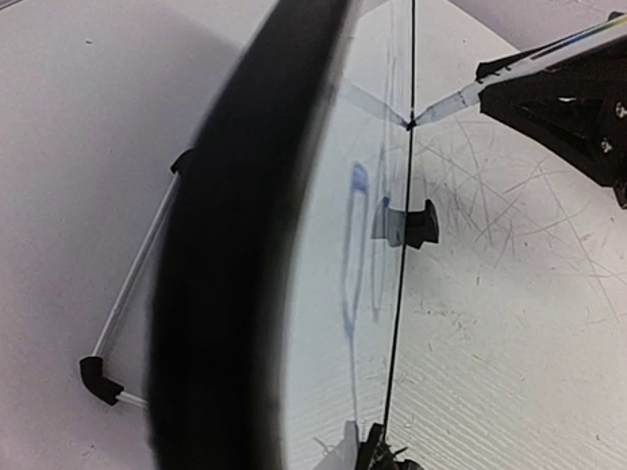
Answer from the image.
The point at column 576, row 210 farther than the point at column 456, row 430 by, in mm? Approx. 159 mm
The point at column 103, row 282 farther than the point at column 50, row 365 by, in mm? Approx. 32 mm
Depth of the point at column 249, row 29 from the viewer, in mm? Approx. 382 mm
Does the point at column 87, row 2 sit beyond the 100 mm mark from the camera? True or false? True
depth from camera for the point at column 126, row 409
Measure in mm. Approx. 195 mm
